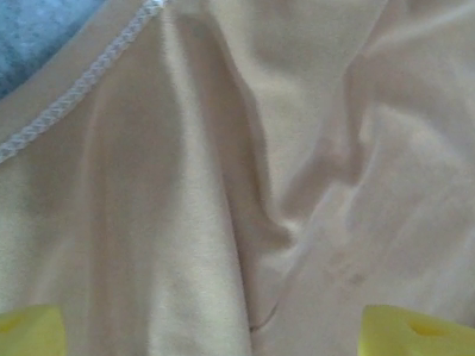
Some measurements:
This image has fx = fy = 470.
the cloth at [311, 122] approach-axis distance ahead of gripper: 0.081 m.
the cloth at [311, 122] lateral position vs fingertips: 0.034 m right.
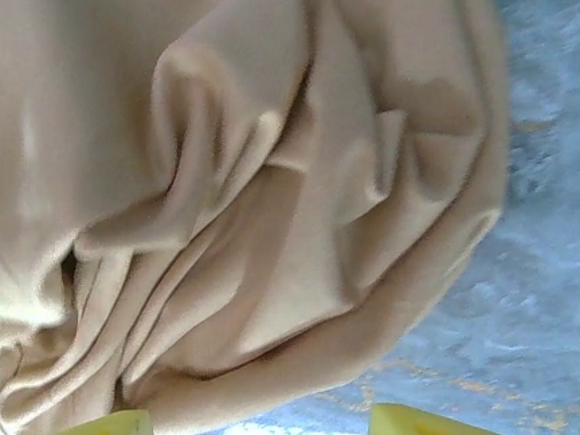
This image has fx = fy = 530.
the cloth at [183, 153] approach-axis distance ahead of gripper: 0.057 m.
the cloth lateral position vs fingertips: 0.019 m left.
